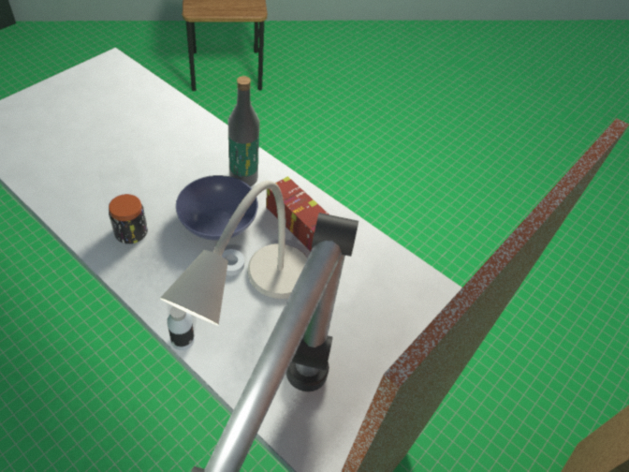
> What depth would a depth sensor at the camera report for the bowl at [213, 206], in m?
1.39
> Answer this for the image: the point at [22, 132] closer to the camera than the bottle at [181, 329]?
No
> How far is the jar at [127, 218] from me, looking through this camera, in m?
1.23
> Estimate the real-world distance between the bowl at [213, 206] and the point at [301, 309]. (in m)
0.56
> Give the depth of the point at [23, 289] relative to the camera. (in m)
2.25
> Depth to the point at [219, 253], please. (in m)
0.82
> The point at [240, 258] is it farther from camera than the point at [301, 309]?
Yes
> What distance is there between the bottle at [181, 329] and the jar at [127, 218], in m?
0.31
